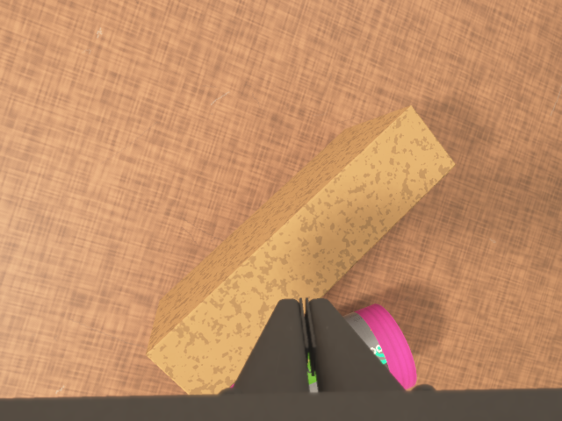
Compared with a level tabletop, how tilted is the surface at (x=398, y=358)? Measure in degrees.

12 degrees

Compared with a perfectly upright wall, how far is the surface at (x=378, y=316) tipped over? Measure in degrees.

19 degrees

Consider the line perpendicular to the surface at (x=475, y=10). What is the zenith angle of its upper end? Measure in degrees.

0 degrees

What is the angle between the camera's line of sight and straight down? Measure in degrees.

13 degrees

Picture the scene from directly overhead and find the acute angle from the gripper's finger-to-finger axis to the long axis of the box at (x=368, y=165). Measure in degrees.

42 degrees

